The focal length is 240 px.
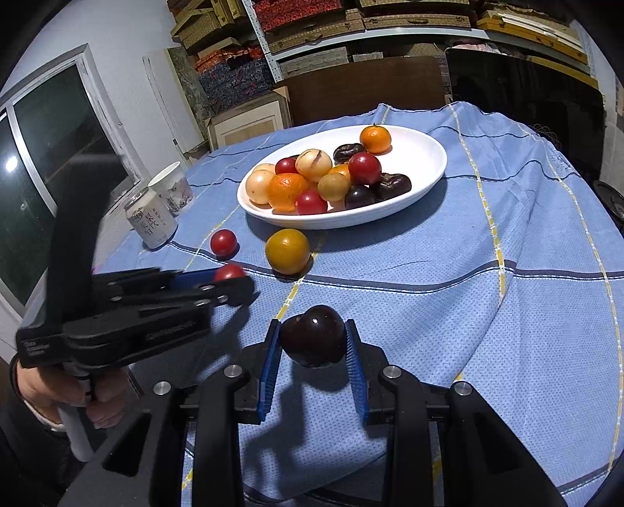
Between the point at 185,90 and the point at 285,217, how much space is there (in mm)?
1707

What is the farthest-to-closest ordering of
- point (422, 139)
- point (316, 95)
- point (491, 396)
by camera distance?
point (316, 95) → point (422, 139) → point (491, 396)

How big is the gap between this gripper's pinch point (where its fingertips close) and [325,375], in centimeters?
3.3

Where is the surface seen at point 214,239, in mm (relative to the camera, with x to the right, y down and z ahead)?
(-104, -28, 237)

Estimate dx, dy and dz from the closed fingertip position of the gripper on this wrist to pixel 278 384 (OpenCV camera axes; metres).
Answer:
(-0.024, 0.040, 0.012)

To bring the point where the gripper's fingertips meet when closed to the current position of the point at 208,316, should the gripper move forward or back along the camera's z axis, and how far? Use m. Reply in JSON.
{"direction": "back", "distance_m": 0.018}

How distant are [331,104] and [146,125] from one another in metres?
1.108

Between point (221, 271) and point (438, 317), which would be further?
point (221, 271)

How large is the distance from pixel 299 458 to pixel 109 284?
0.160 m

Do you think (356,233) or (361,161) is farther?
(356,233)

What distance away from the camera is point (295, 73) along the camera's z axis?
102.4 centimetres

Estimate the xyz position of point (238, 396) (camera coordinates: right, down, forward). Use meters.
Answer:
(-0.024, 0.042, 0.067)

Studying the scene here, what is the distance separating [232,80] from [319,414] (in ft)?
5.727

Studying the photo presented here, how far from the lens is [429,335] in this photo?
13.1cm

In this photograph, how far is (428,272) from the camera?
164mm

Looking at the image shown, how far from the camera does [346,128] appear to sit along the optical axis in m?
0.342

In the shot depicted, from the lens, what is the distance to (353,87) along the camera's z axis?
3.140 ft

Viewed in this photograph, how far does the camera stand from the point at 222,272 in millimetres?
191

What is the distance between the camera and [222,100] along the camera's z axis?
1.286m

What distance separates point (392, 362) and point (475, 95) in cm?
120.2

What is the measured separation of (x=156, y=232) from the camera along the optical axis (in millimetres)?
312

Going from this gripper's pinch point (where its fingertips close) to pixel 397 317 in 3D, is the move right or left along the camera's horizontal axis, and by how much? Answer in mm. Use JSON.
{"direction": "right", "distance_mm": 54}

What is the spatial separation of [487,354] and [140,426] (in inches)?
6.63

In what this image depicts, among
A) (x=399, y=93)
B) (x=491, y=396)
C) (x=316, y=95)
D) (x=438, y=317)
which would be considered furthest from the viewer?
(x=316, y=95)

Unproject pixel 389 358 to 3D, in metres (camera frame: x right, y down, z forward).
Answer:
(0.045, 0.055, 0.130)

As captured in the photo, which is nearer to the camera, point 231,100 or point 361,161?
point 361,161

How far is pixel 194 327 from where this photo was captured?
0.347ft
